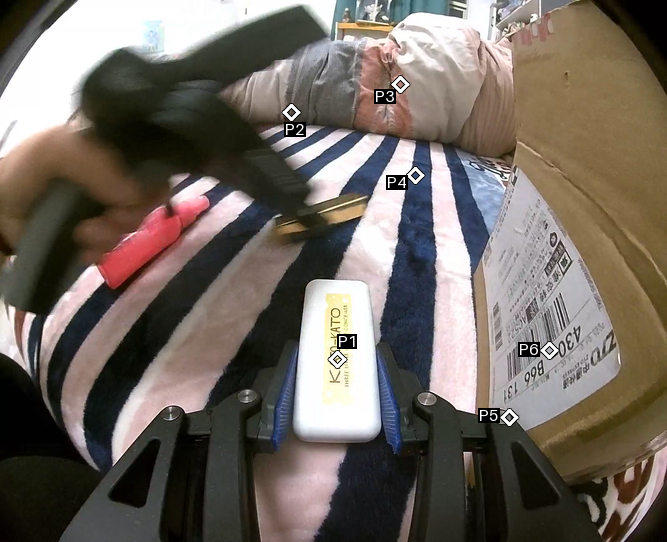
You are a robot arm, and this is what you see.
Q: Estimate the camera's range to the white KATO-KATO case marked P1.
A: 106 mm
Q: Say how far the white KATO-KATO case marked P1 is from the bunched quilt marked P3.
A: 534 mm
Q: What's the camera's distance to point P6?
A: 59 mm
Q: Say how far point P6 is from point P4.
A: 311 mm
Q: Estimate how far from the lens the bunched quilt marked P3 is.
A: 386 mm
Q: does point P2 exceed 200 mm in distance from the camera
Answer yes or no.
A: yes
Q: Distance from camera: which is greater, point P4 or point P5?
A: point P4
